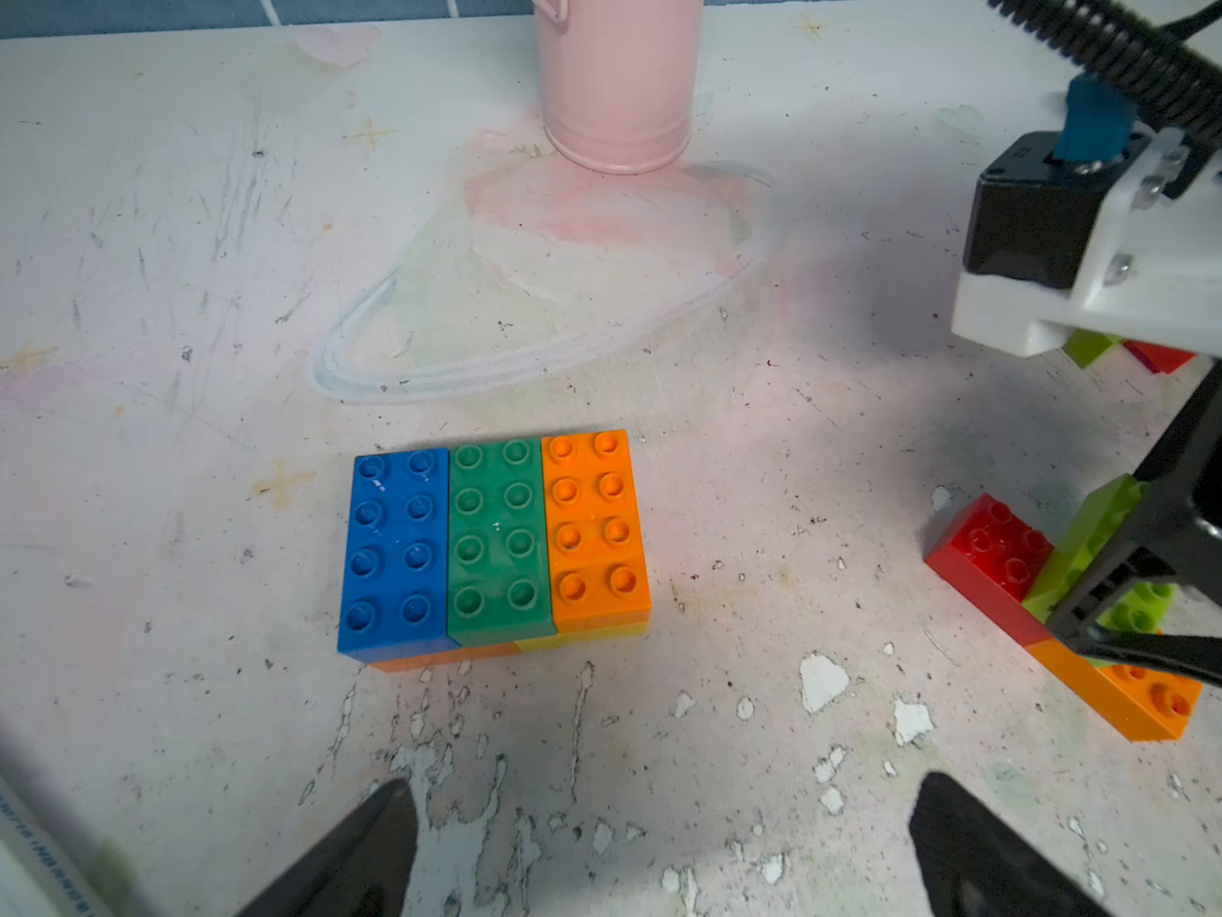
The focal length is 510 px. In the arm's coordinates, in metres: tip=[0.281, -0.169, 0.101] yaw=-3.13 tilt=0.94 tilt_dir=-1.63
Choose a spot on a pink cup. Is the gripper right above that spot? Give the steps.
Pink cup: pixel (615, 78)
Going straight down, the gripper lands at: (637, 774)
Error right in the picture ≈ -0.022 m
Error up in the picture ≈ 0.299 m
Picture right, in the arm's axes = (cos(yaw), sin(yaw)) = (cos(-3.13), sin(-3.13)) = (-1.000, -0.012)
Picture up, in the arm's axes = (-sin(yaw), cos(yaw)) = (0.012, -1.000)
Move = error right · picture right + error up · picture up = -0.022 · (-1.000, -0.012) + 0.299 · (0.012, -1.000) = (0.026, -0.299) m
New position = tip + move = (0.281, -0.169) + (0.026, -0.299) = (0.307, -0.468) m
Distance to move = √(0.026² + (-0.299)²) = 0.300 m
Lined up (within 0.02 m)? 0.300 ≥ 0.02, so no
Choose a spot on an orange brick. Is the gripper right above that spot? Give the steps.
Orange brick: pixel (1134, 704)
Going straight down, the gripper lands at: (637, 774)
Error right in the picture ≈ 0.169 m
Error up in the picture ≈ 0.020 m
Picture right, in the arm's axes = (cos(yaw), sin(yaw)) = (cos(-3.13), sin(-3.13)) = (-1.000, -0.012)
Picture up, in the arm's axes = (-sin(yaw), cos(yaw)) = (0.012, -1.000)
Move = error right · picture right + error up · picture up = 0.169 · (-1.000, -0.012) + 0.020 · (0.012, -1.000) = (-0.169, -0.022) m
New position = tip + move = (0.281, -0.169) + (-0.169, -0.022) = (0.112, -0.191) m
Distance to move = √((-0.169)² + (-0.022)²) = 0.170 m
Lined up (within 0.02 m)? 0.170 ≥ 0.02, so no
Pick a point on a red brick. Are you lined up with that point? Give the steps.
Red brick: pixel (988, 555)
Going straight down, the gripper lands at: (637, 774)
Error right in the picture ≈ 0.134 m
Error up in the picture ≈ 0.070 m
Picture right, in the arm's axes = (cos(yaw), sin(yaw)) = (cos(-3.13), sin(-3.13)) = (-1.000, -0.012)
Picture up, in the arm's axes = (-sin(yaw), cos(yaw)) = (0.012, -1.000)
Move = error right · picture right + error up · picture up = 0.134 · (-1.000, -0.012) + 0.070 · (0.012, -1.000) = (-0.133, -0.072) m
New position = tip + move = (0.281, -0.169) + (-0.133, -0.072) = (0.148, -0.241) m
Distance to move = √((-0.133)² + (-0.072)²) = 0.151 m
Lined up (within 0.02 m)? 0.151 ≥ 0.02, so no
